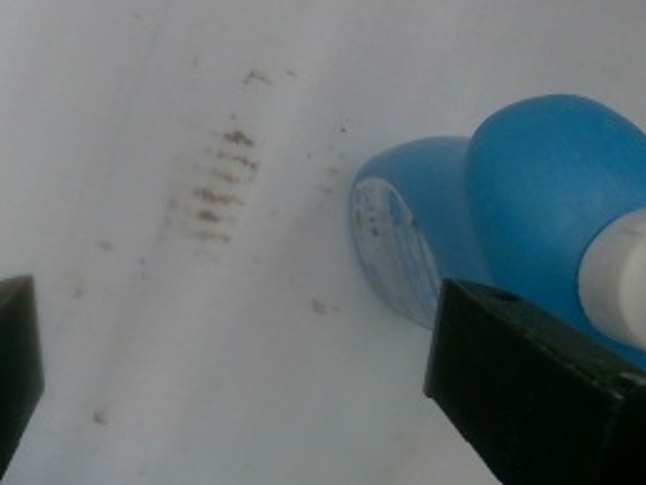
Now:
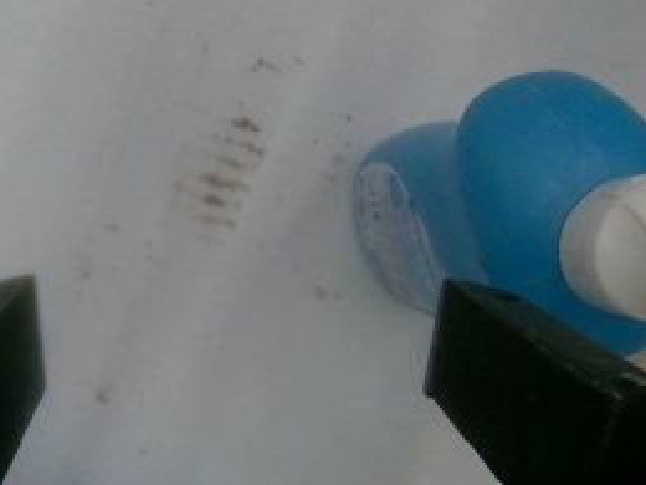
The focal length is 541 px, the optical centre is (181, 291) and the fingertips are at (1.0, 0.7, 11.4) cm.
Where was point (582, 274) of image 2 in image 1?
[604, 311]
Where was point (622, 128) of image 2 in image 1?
[638, 158]
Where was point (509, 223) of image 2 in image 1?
[524, 253]
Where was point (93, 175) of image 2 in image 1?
[82, 191]
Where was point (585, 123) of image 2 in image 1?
[599, 151]
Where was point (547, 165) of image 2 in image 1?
[562, 194]
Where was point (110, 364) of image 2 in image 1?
[104, 381]
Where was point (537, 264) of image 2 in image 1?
[556, 297]
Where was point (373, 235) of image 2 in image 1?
[372, 249]
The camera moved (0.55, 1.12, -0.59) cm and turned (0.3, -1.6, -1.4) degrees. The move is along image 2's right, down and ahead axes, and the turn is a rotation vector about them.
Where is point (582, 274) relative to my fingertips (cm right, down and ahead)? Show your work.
In image 1: (604, 311)
Lens distortion: small
Without the rotation = (604, 311) rotated by (-0.3, 1.6, 1.4) degrees = (628, 325)
Disparity in y = 325 - 274 = 51 px
Pixels from centre = 325 - 291 = 34 px
Depth = (focal length * move down - pixels from centre * move ahead) / disparity = (541 * 1.12 - 34 * (-0.59)) / 51 = (605.92 - (-20.06)) / 51 = 625.98 / 51 = 12.3 cm
Right of the camera = (x - centre x) * depth / focal length = (582 - 181) * 12.3 / 541 = 9.1 cm
Down from the camera = (y - centre y) * depth / focal length = (274 - 291) * 12.3 / 541 = -0.4 cm
From the fingertips = (right, down, depth) - fingertips = (9.1, -0.4, 12.3) - (1.0, 0.7, 11.4) = (8.1, -1.1, 0.9) cm
Would closing now pinch that exact spot? no
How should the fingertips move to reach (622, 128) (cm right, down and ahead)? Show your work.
In image 1: (638, 158)
Lens distortion: small
Without the rotation = (638, 158) rotated by (-0.3, 1.6, 1.4) degrees = (667, 169)
Disparity in x = 667 - 622 = 45 px
Pixels from centre = 667 - 181 = 486 px
Depth = (focal length * move right - pixels from centre * move ahead) / disparity = (541 * 0.55 - 486 * (-0.59)) / 45 = (297.55 - (-286.74)) / 45 = 584.29 / 45 = 13.0 cm
Right of the camera = (x - centre x) * depth / focal length = (622 - 181) * 13.0 / 541 = 10.6 cm
Down from the camera = (y - centre y) * depth / focal length = (128 - 291) * 13.0 / 541 = -3.9 cm
From the fingertips = (right, down, depth) - fingertips = (10.6, -3.9, 13.0) - (1.0, 0.7, 11.4) = (9.6, -4.6, 1.6) cm
Would closing now pinch that exact spot? no
